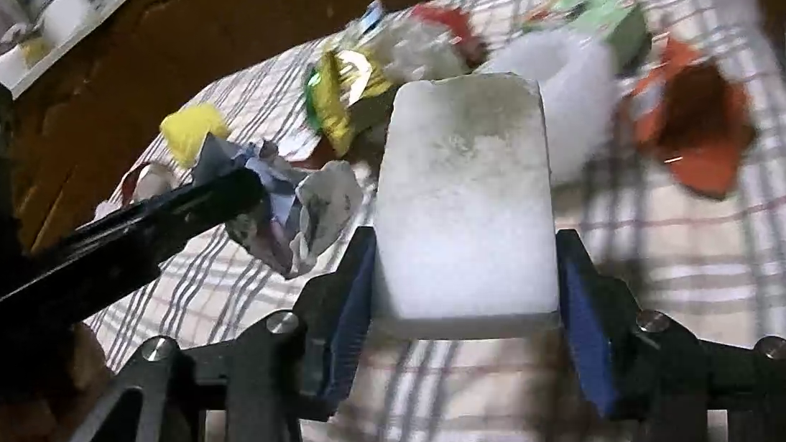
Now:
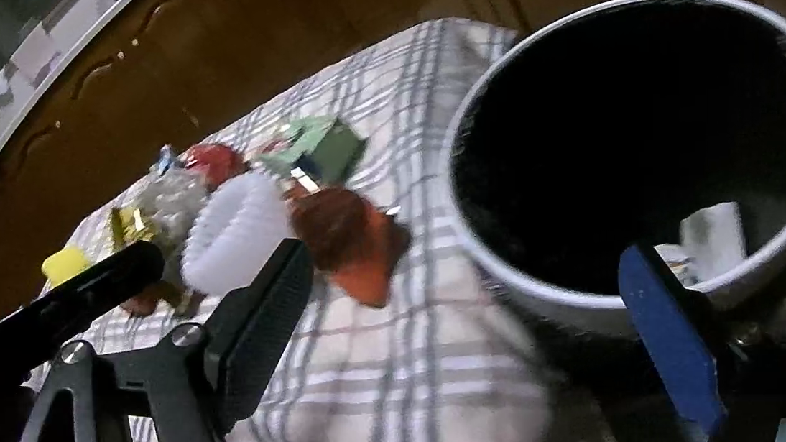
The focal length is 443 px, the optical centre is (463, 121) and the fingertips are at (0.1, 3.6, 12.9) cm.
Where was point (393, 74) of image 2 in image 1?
out of view
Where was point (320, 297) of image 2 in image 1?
[635, 185]
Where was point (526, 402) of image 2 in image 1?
out of view
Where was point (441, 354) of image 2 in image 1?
out of view
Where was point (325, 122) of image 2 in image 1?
[623, 1]
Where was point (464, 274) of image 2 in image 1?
out of view
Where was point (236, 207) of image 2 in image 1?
[557, 59]
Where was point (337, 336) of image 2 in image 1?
[673, 228]
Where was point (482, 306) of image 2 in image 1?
out of view
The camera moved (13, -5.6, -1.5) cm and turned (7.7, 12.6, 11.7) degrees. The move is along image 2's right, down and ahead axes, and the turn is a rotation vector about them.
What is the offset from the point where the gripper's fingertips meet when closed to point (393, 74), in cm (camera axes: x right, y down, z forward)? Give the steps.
In image 1: out of view, so can't triangulate
Depth ~ 37.2 cm
Right of the camera = (x - centre x) * depth / focal length = (393 - 463) * 37.2 / 443 = -5.9 cm
Down from the camera = (y - centre y) * depth / focal length = (74 - 121) * 37.2 / 443 = -3.9 cm
Offset = (right, down, depth) - fingertips = (-5.9, -3.9, 37.2) - (0.1, 3.6, 12.9) = (-6.0, -7.5, 24.3) cm
Would the fingertips close on that exact spot? no
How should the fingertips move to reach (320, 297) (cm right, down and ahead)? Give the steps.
In image 1: (635, 185)
Lens distortion: too large to triangulate
Depth ~ 23.1 cm
Right of the camera ~ -8.2 cm
Down from the camera ~ 10.1 cm
Offset = (right, down, depth) - fingertips = (-8.2, 10.1, 23.1) - (0.1, 3.6, 12.9) = (-8.3, 6.5, 10.2) cm
Would the fingertips close on that exact spot? no
